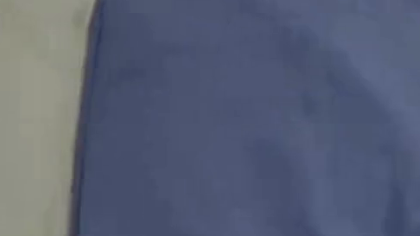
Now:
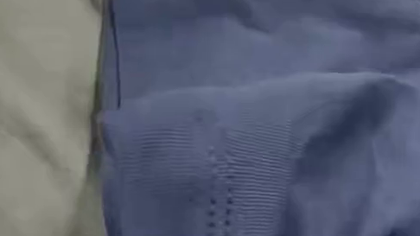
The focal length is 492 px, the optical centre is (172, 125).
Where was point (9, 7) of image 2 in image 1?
out of view
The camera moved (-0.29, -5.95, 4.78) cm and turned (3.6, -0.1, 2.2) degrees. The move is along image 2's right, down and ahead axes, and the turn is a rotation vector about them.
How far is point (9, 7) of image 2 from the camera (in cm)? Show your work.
Match in image 1: out of view, so can't triangulate
Depth ≈ 22.2 cm
